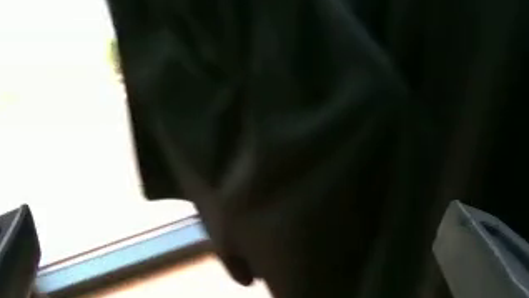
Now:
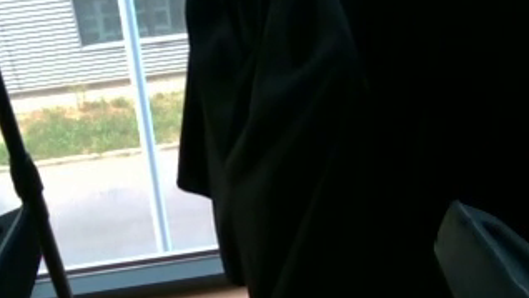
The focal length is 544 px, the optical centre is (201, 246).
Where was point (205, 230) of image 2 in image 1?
hidden
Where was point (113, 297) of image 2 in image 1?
[125, 273]
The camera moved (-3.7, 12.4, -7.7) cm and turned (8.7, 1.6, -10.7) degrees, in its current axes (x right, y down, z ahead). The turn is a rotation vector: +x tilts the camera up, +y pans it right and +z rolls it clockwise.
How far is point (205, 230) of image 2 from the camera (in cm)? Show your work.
In image 1: hidden, so can't triangulate
Depth ≈ 175.1 cm
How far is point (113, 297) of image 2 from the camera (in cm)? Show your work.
In image 1: (125, 273)
Lens distortion: small
Corrected for the turn = (125, 273) rotated by (-8.7, -1.6, 10.7) degrees = (96, 340)
Disparity in y = 340 - 297 = 43 px
Pixels from centre = 340 - 246 = 94 px
Depth = (focal length * move down - pixels from centre * move ahead) / disparity = (544 * 12.4 - 94 * (-7.7)) / 43 = (6745.6 - (-723.8)) / 43 = 7469.4 / 43 = 173.7 cm
